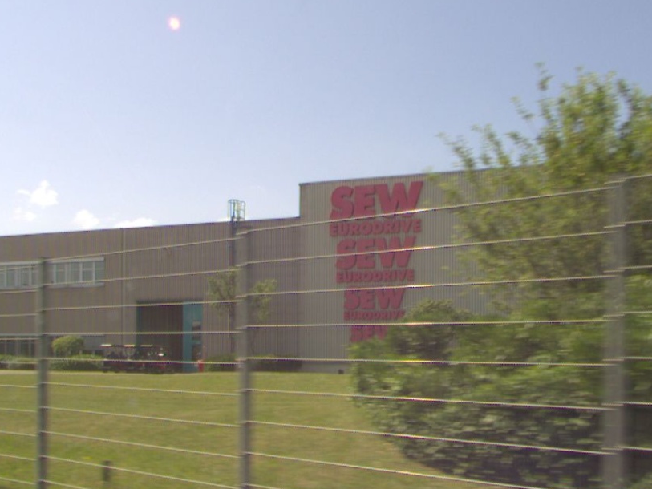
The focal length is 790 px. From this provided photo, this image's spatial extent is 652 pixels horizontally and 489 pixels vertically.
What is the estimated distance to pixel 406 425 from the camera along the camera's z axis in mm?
7384

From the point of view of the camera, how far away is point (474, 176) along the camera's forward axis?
10.9m

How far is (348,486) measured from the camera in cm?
672

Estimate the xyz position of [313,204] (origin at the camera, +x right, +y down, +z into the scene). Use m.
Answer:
(-0.71, -2.48, 53.53)

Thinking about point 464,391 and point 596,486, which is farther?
point 464,391

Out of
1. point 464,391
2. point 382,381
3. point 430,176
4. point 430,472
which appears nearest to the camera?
point 430,472

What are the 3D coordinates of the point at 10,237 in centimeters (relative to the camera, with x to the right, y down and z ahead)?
(-2489, -35, 6469)

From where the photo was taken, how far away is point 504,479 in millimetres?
6189

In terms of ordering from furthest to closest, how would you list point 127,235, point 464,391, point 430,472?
point 127,235 > point 464,391 > point 430,472

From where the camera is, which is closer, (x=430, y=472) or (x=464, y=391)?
(x=430, y=472)

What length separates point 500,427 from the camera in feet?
20.3

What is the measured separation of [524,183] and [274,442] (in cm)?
577

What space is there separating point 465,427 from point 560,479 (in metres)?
0.96

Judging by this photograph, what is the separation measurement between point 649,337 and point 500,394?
1240 mm

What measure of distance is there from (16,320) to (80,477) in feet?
5.77

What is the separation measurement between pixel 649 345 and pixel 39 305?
4.98 metres

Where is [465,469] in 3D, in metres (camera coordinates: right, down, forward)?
(1.20, 1.85, 6.53)

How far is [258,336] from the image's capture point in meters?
5.11

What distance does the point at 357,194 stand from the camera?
52045mm

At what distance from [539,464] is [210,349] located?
167ft

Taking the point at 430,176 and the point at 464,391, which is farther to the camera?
the point at 430,176

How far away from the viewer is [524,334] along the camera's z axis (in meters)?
7.08

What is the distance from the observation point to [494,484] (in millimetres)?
6283
